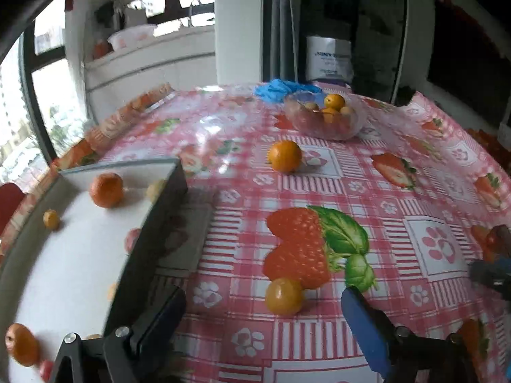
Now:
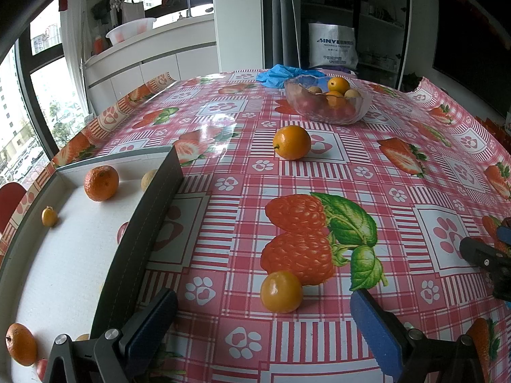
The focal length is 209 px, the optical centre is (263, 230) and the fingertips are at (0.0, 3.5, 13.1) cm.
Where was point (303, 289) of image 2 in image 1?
[303, 293]
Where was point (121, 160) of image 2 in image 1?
[126, 168]
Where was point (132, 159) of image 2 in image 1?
[138, 168]
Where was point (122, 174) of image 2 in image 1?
[127, 182]
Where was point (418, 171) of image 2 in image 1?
[408, 184]
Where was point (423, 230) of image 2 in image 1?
[413, 239]
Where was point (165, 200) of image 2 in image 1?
[171, 209]
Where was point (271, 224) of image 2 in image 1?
[271, 234]
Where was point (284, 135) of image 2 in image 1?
[278, 149]
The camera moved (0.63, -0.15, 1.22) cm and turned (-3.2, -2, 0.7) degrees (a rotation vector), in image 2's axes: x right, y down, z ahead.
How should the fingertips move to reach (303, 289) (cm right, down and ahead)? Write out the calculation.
In image 1: (303, 293)
Lens distortion: small
Without the rotation = (303, 293) rotated by (3.2, 2, -0.7) degrees = (311, 280)
Parallax in y = 280 − 289 = -9 px, too small to triangulate
Depth by eye ≈ 11.7 cm
Right of the camera ≈ 2.3 cm
Down from the camera ≈ 3.5 cm
Offset = (right, down, depth) − fingertips = (2.3, 3.5, 11.7) − (0.0, 3.5, 13.1) = (2.3, 0.0, -1.4) cm
Between the fingers? maybe
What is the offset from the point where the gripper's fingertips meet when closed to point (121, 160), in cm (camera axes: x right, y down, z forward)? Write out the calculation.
In image 1: (126, 168)
Lens distortion: too large to triangulate
Depth by eye ≈ 16.5 cm
Right of the camera ≈ -14.3 cm
Down from the camera ≈ -7.0 cm
Offset = (right, down, depth) − fingertips = (-14.3, -7.0, 16.5) − (0.0, 3.5, 13.1) = (-14.3, -10.5, 3.4) cm
Between the fingers? no
